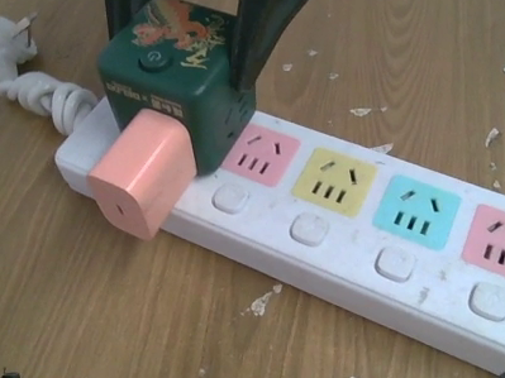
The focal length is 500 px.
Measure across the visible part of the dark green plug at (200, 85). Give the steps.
Actual size ≈ 7.5 cm
Edges: (115, 36), (251, 115)
Size in the image = √((251 − 115)² + (115 − 36)²) = 157 px
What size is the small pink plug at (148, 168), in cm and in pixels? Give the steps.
Actual size ≈ 5.5 cm
Edges: (109, 221), (182, 124)
Size in the image = √((182 − 109)² + (221 − 124)²) = 121 px
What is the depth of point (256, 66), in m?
0.223
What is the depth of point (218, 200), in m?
0.242
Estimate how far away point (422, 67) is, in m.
0.327
